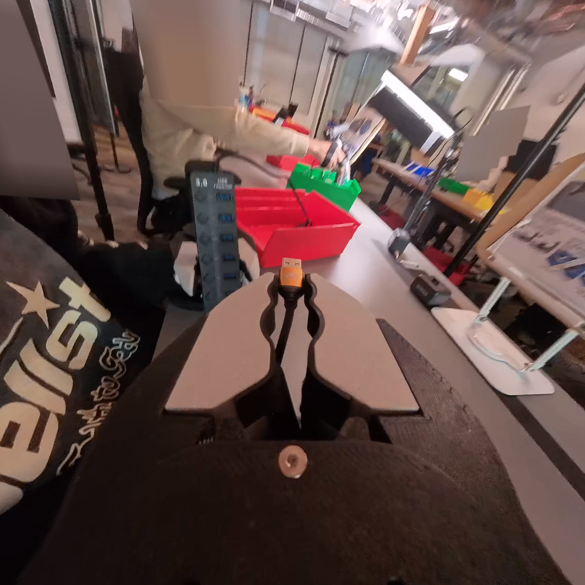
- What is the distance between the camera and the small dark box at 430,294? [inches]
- 23.4 in
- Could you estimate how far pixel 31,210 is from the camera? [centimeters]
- 31.7 cm
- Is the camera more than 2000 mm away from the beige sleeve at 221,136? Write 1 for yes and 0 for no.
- 0
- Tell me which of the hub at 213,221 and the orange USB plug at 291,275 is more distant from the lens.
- the hub
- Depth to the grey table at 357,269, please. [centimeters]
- 66.8 cm
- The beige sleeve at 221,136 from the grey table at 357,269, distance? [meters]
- 0.690 m
